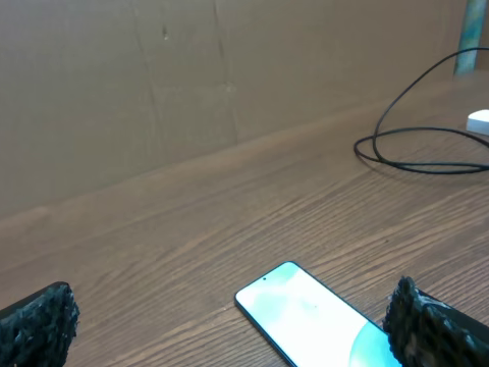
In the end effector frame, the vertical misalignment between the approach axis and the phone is 15.4 centimeters down.
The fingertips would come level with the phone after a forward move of 11.4 centimeters.
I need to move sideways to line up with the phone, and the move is 6.8 centimeters right.
